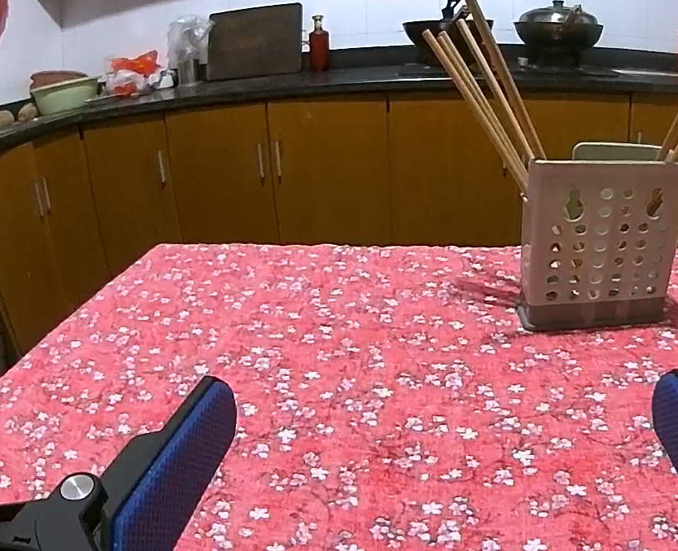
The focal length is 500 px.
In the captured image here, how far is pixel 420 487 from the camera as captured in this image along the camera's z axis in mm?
258

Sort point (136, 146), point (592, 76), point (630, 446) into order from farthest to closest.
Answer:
1. point (136, 146)
2. point (592, 76)
3. point (630, 446)

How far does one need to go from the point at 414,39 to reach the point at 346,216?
0.647m

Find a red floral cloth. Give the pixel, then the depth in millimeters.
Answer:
(414, 373), 355 millimeters

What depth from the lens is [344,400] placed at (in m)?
0.335

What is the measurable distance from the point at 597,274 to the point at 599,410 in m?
0.122

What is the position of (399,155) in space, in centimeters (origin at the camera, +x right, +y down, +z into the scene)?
(17.7, -36.2, 147.6)

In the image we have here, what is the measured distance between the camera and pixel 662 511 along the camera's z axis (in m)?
0.204

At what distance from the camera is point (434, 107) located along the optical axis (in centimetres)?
139.7

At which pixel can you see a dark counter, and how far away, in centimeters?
(300, 80), 156.9 centimeters

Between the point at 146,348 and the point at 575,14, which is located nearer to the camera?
the point at 146,348

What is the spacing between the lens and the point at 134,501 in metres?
0.076

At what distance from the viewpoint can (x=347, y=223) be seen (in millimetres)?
1599

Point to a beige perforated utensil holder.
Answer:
(601,242)

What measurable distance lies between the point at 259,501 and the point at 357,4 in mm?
1964

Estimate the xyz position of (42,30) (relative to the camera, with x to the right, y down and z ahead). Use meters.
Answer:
(-1.527, -1.112, 1.938)

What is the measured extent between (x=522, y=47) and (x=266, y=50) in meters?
1.029

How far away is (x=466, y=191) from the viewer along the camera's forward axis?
1.486m

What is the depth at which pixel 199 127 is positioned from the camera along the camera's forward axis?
1.550 meters

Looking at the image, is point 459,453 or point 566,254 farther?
point 566,254
